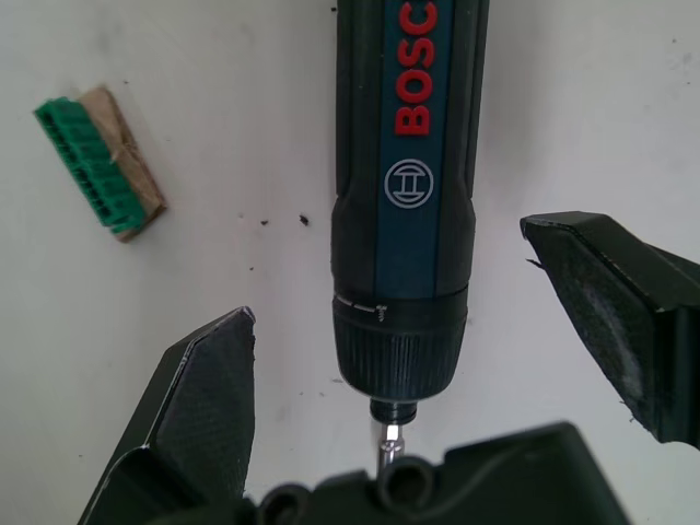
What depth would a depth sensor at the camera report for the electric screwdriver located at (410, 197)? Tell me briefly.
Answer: Looks like 10.4 centimetres.
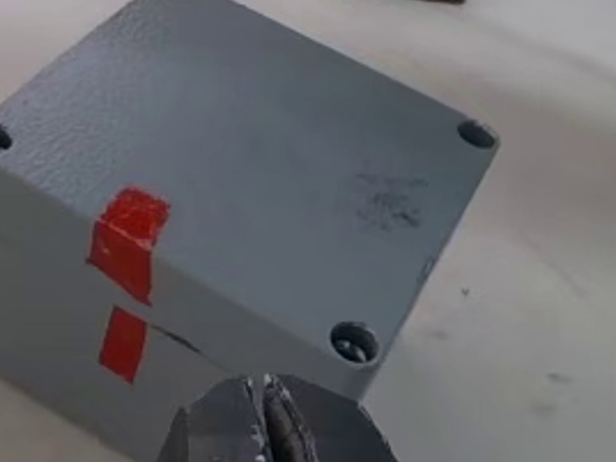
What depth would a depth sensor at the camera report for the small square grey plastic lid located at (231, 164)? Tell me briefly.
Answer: Looks like 16.0 centimetres.
